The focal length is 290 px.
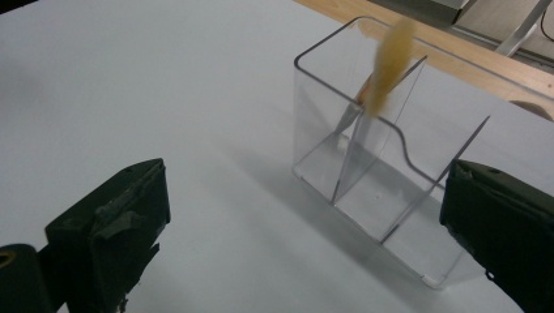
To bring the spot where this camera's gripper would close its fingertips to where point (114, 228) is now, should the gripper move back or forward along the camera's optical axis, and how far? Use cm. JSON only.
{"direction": "back", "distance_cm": 5.0}

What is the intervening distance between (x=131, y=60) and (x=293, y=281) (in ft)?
0.910

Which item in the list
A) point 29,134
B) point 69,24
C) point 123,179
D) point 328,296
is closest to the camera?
point 123,179

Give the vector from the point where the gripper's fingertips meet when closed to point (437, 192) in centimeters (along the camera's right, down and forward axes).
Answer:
(5.9, 0.9, 0.7)

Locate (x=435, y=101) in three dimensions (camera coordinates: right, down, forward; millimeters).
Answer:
(146, -51, 260)

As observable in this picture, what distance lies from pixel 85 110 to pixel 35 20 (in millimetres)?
192

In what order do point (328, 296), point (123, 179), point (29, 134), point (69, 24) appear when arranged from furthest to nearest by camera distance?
1. point (69, 24)
2. point (29, 134)
3. point (328, 296)
4. point (123, 179)

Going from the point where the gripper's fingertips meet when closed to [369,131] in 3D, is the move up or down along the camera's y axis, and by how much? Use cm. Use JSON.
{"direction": "up", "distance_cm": 1.8}

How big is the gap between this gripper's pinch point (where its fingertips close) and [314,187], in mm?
104

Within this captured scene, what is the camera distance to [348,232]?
0.195 meters

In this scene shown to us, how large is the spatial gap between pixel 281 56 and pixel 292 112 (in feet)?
0.267

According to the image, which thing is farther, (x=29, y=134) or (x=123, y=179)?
(x=29, y=134)

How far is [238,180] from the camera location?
219 mm

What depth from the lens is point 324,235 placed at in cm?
19.4

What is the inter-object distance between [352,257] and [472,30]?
5.642 ft

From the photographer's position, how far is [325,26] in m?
0.332

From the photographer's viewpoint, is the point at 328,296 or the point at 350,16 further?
the point at 350,16

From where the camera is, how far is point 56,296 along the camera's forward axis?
5.9 cm

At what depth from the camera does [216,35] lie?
0.326 meters

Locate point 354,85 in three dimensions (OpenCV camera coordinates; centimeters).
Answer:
(5.4, -4.9, 19.5)

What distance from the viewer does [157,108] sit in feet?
0.866

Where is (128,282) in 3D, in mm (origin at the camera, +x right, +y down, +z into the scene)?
(-36, 31, 68)

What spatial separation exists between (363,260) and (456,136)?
13.7 centimetres

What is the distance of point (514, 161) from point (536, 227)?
210mm

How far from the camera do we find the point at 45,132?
9.91 inches

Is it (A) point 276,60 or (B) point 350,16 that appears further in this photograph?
(B) point 350,16

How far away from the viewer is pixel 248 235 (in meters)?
0.195
